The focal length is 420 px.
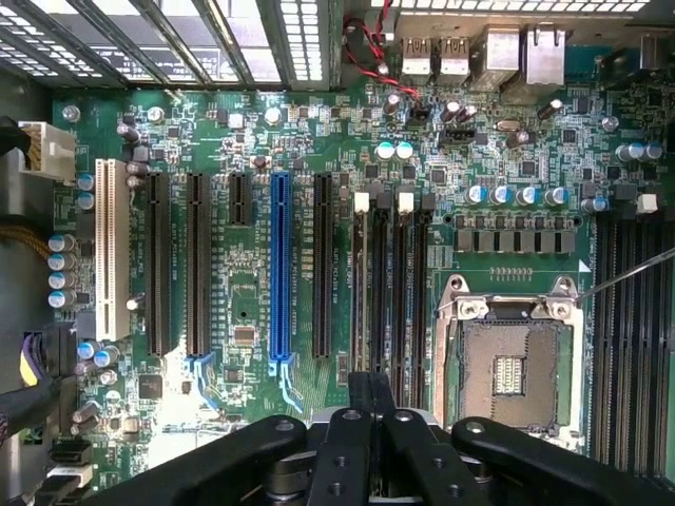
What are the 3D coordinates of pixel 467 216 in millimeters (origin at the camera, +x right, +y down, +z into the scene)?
(66, -21, 210)

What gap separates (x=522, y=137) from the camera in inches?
7.79

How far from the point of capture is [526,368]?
0.692 ft

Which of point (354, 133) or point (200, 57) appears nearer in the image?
point (200, 57)

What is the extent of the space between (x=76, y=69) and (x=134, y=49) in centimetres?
3.9

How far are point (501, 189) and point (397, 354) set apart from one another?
0.097m

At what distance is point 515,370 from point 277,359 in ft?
0.395

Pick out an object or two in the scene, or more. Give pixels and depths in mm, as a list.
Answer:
- motherboard (338, 136): 208 mm

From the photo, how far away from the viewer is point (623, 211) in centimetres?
19.6

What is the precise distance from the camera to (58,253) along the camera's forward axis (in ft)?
0.660

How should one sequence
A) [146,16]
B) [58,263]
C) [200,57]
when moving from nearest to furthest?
[146,16]
[200,57]
[58,263]

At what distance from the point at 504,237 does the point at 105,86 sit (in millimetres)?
212

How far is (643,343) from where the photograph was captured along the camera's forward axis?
211 millimetres

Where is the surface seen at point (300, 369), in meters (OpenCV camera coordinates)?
(-0.019, 0.057, 0.212)

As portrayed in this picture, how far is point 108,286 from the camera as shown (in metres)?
0.194

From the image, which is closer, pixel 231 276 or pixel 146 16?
pixel 146 16

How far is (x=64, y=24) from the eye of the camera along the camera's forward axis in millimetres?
148

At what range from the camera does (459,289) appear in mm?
210
